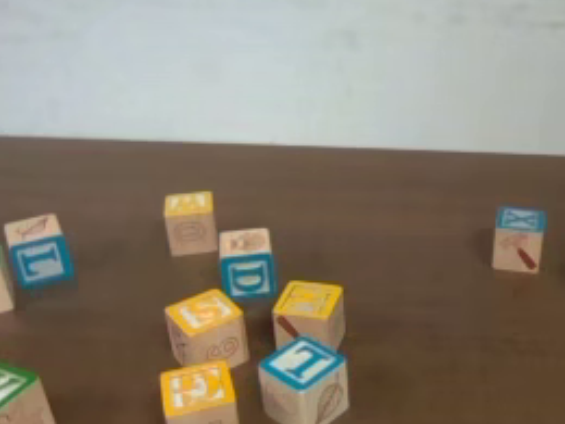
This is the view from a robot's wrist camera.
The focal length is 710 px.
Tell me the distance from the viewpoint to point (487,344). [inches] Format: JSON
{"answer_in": 14.8}
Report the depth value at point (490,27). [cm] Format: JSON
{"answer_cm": 55.8}
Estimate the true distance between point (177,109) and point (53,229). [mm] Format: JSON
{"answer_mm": 218}
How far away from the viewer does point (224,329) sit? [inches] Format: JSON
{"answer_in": 14.5}
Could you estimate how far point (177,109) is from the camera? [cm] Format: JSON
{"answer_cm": 65.5}
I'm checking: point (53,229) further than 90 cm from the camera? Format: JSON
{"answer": false}
